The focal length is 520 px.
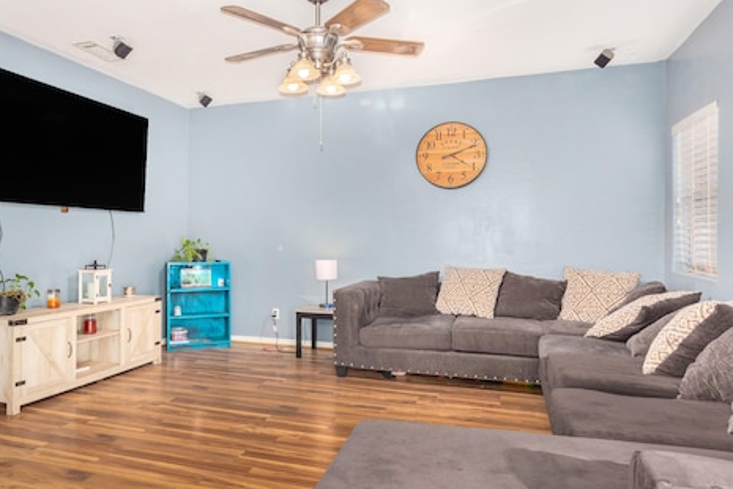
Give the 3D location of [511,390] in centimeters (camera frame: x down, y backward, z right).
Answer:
(114, -422, 112)

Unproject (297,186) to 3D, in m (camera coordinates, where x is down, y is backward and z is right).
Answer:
(-0.64, -5.69, -0.78)

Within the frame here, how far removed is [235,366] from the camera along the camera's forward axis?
473 cm

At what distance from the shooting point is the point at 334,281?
5.62 m

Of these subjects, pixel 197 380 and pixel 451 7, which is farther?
pixel 197 380

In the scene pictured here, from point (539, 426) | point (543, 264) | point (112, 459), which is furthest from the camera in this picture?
point (543, 264)

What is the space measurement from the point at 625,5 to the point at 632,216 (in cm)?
200

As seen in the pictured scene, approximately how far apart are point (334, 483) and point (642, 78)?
478 centimetres

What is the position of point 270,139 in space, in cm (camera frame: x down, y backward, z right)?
(-119, -576, -110)

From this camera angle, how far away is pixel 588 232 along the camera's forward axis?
5015mm

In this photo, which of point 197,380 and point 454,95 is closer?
point 197,380

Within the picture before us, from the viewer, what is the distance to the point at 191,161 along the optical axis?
603 centimetres

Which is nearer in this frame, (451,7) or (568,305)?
(451,7)

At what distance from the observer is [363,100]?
5478 millimetres

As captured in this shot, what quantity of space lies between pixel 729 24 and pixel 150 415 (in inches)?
178

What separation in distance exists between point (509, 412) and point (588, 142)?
2.71 meters

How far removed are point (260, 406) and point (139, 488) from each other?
1.29 metres

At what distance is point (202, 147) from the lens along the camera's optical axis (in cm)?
599

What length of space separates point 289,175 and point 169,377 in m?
2.50

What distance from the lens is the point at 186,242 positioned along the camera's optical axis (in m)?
5.65

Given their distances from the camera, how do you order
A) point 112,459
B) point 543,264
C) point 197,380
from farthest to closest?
point 543,264 > point 197,380 > point 112,459

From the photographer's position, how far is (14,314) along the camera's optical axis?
139 inches

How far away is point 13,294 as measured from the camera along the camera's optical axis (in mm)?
3507
